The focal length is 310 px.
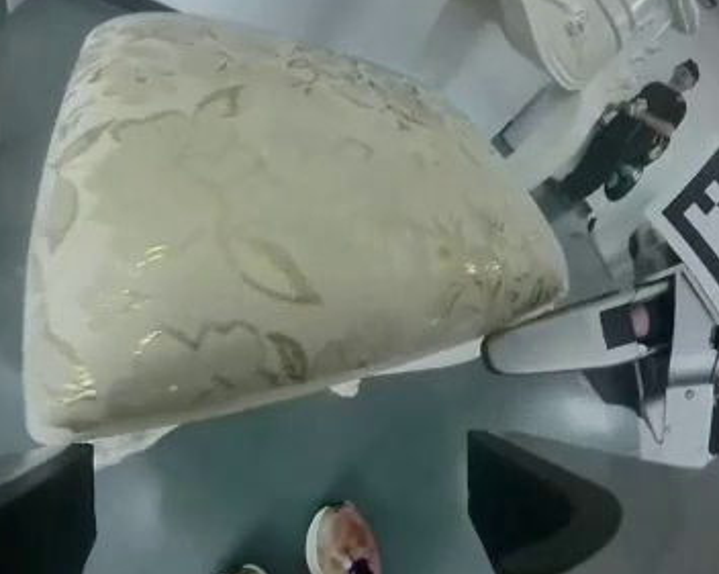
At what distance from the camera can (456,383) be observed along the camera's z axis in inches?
28.43

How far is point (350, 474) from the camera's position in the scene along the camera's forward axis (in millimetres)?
471

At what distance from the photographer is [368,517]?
45.0 cm

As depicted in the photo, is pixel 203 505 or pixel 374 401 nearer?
pixel 203 505

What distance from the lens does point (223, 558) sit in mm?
303

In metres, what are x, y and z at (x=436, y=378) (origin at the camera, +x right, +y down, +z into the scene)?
(0.175, 0.203, 0.690)

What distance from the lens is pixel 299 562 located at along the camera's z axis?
0.356 m

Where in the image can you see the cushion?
(254, 229)

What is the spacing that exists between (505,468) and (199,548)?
0.436 meters

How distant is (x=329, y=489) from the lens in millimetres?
439

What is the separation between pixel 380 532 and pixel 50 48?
1.552 metres

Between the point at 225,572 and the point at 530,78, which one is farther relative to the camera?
the point at 530,78

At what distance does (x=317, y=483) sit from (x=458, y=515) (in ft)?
1.082

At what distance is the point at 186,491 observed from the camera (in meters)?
0.322

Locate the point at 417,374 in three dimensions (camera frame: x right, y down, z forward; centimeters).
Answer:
(12.9, 18.7, 66.6)

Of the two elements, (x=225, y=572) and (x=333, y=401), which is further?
(x=333, y=401)

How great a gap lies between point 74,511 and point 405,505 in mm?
575

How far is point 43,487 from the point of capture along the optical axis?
43 mm
